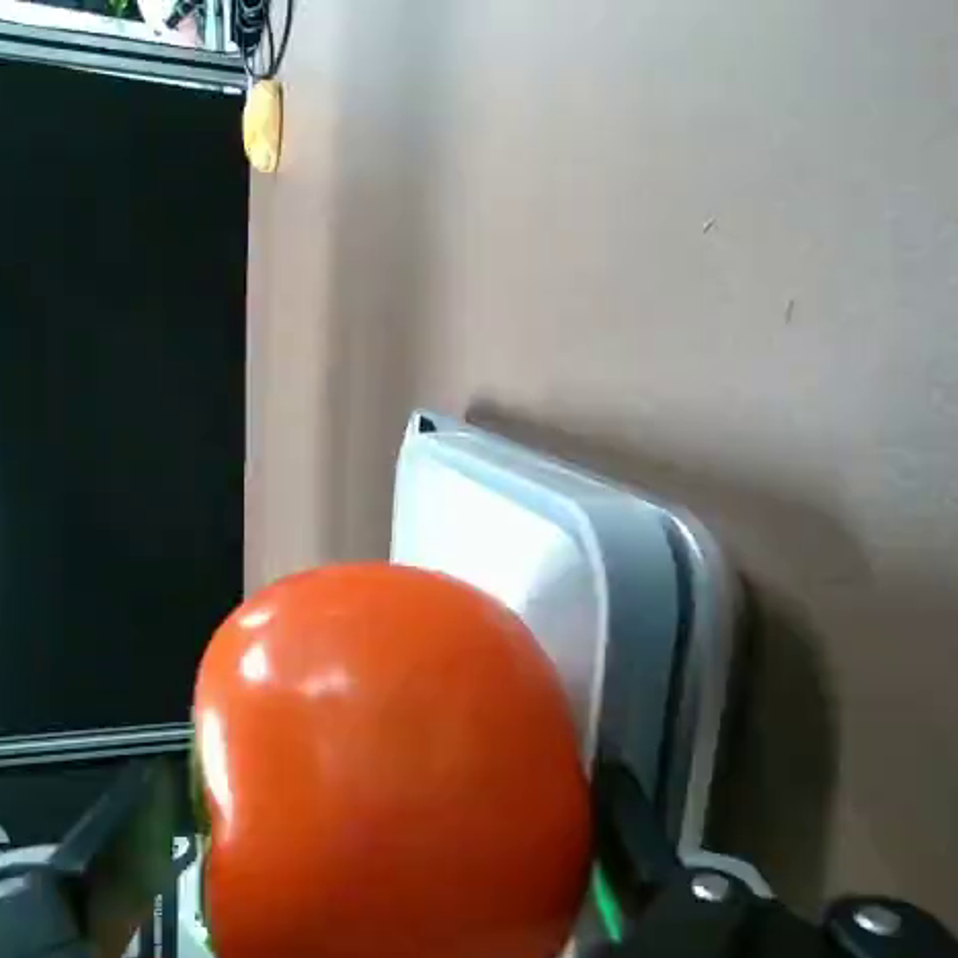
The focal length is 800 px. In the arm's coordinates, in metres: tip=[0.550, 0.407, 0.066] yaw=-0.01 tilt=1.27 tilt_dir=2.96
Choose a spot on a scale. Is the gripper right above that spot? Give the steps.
Scale: pixel (517, 546)
Where the gripper would land: (693, 741)
Gap right in the picture ≈ -0.007 m
Gap up in the picture ≈ 0.044 m
Picture right, in the arm's axes = (cos(yaw), sin(yaw)) = (cos(-0.01), sin(-0.01)) = (1.000, -0.010)
Picture up, in the arm's axes = (-sin(yaw), cos(yaw)) = (0.010, 1.000)
Move = gap right · picture right + gap up · picture up = -0.007 · (1.000, -0.010) + 0.044 · (0.010, 1.000) = (-0.007, 0.044) m
New position = tip + move = (0.550, 0.407) + (-0.007, 0.044) = (0.543, 0.451) m
Distance to move = √((-0.007)² + 0.044²) = 0.045 m
Lined up (within 0.02 m)? 0.045 ≥ 0.02, so no
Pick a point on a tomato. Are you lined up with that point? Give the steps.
Tomato: pixel (392, 790)
Where the gripper would land: (693, 741)
Gap right in the picture ≈ 0.041 m (measured in the arm's xy plane; from this camera angle, the point appears left of the landing spot)
Gap up in the picture ≈ 0.009 m (measured in the arm's xy plane; from this camera angle, the point appears below the landing spot)
Picture right, in the arm's axes = (cos(yaw), sin(yaw)) = (cos(-0.01), sin(-0.01)) = (1.000, -0.010)
Picture up, in the arm's axes = (-sin(yaw), cos(yaw)) = (0.010, 1.000)
Move = gap right · picture right + gap up · picture up = 0.041 · (1.000, -0.010) + 0.009 · (0.010, 1.000) = (0.041, 0.009) m
New position = tip + move = (0.550, 0.407) + (0.041, 0.009) = (0.591, 0.416) m
Distance to move = √(0.041² + 0.009²) = 0.042 m
Lined up (within 0.02 m)? 0.042 ≥ 0.02, so no
